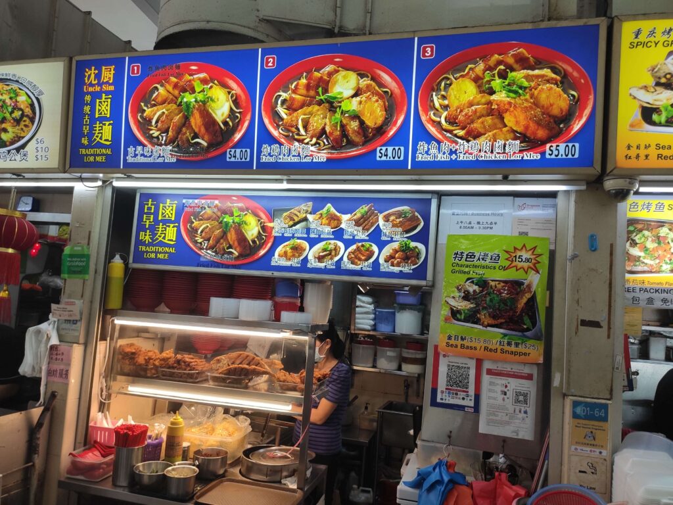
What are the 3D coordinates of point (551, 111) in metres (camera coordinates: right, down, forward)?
(1.32, -0.87, 2.93)

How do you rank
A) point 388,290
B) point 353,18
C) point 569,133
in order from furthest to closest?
point 388,290, point 353,18, point 569,133

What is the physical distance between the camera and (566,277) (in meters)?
3.02

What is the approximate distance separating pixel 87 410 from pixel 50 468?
50 cm

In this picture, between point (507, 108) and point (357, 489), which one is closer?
point (507, 108)

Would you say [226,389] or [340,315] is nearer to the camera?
[226,389]

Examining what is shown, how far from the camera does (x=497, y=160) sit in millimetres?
2982

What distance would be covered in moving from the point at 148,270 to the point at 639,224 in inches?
171

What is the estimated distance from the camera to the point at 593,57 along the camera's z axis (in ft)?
9.37

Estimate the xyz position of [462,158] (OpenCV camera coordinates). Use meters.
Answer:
(0.80, -0.60, 3.04)

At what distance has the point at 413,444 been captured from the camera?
5.71 m

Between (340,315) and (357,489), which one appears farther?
(340,315)

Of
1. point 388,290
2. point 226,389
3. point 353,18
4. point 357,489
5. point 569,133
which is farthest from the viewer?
point 388,290

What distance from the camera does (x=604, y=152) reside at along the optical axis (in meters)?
2.84

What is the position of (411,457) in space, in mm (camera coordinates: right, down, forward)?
(554, 1526, 3543)

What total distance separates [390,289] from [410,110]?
3.96 meters

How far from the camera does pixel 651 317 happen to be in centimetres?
546

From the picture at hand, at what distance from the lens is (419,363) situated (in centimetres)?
624

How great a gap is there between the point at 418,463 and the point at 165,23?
15.1 ft

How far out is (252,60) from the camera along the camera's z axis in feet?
11.5

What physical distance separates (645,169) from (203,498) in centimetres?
340

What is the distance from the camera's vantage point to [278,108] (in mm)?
3449

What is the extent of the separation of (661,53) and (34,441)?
16.5ft
